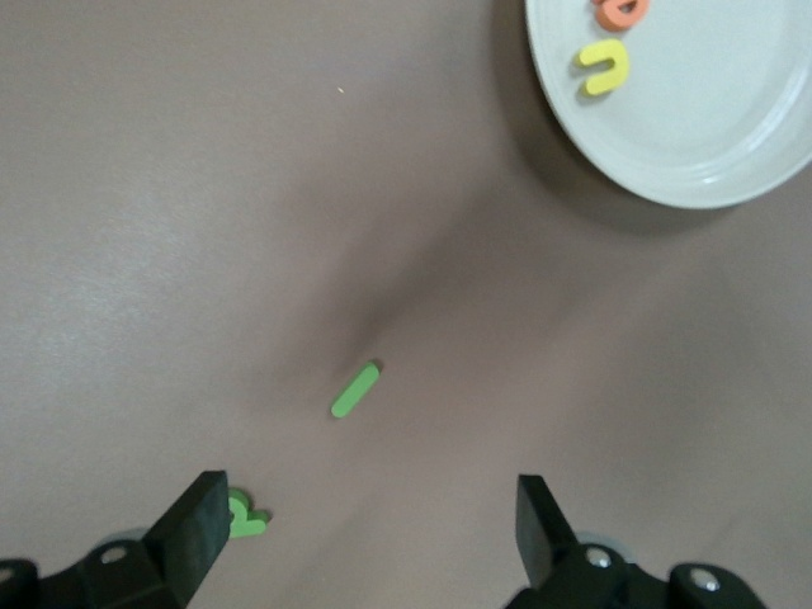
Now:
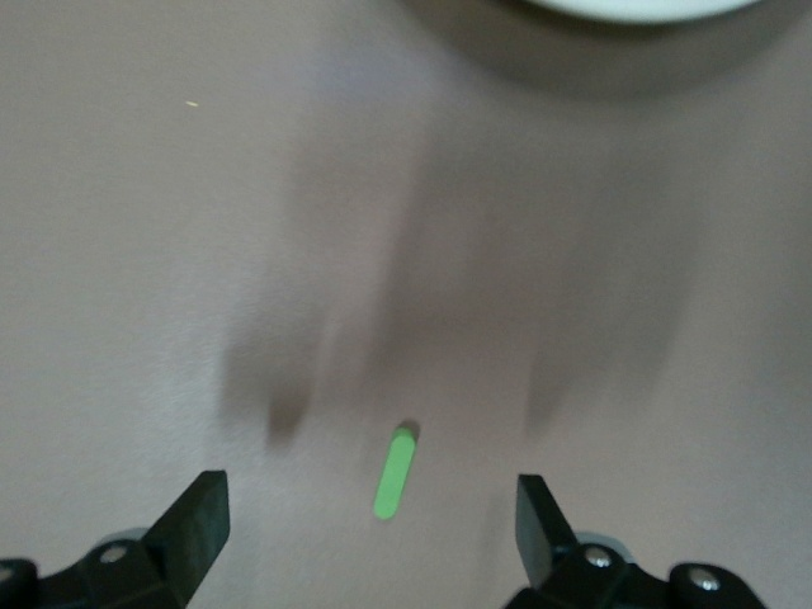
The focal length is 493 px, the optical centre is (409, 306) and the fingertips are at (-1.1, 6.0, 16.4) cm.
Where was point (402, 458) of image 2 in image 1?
[366, 381]
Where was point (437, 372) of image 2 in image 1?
[410, 335]
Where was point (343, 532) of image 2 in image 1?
[302, 415]
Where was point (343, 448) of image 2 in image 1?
[327, 359]
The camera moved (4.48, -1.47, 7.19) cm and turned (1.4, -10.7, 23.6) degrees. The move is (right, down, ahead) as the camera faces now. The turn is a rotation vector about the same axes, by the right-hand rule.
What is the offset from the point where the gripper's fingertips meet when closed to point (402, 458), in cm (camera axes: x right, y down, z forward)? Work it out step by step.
In image 1: (366, 381)
Lens distortion: small
With the camera's turn undone = (366, 381) rotated by (-1.4, 10.7, -23.6) degrees = (492, 386)
Shift in x = 492 - 402 = 90 px
Pixels from centre = 492 - 409 = 83 px
Depth = (focal length × move right - pixels from centre × move ahead) / shift = (493 × 4.48 - 83 × 7.19) / 90 = (2208.64 - 596.77) / 90 = 1611.87 / 90 = 17.9 cm
Right of the camera = (x - centre x) × depth / focal length = (402 - 409) × 17.9 / 493 = -0.3 cm
Down from the camera = (y - centre y) × depth / focal length = (458 - 306) × 17.9 / 493 = 5.5 cm
Offset = (right, down, depth) - fingertips = (-0.3, 5.5, 17.9) - (-1.1, 6.0, 16.4) = (0.8, -0.5, 1.5) cm
Between the fingers? no
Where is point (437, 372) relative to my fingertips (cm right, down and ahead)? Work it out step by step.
In image 1: (410, 335)
Lens distortion: small
With the camera's turn undone = (410, 335) rotated by (-1.4, 10.7, -23.6) degrees = (515, 326)
Shift in x = 515 - 437 = 78 px
Pixels from centre = 515 - 409 = 106 px
Depth = (focal length × move right - pixels from centre × move ahead) / shift = (493 × 4.48 - 106 × 7.19) / 78 = (2208.64 - 762.14) / 78 = 1446.5 / 78 = 18.5 cm
Right of the camera = (x - centre x) × depth / focal length = (437 - 409) × 18.5 / 493 = 1.1 cm
Down from the camera = (y - centre y) × depth / focal length = (372 - 306) × 18.5 / 493 = 2.5 cm
Offset = (right, down, depth) - fingertips = (1.1, 2.5, 18.5) - (-1.1, 6.0, 16.4) = (2.2, -3.5, 2.1) cm
Between the fingers? no
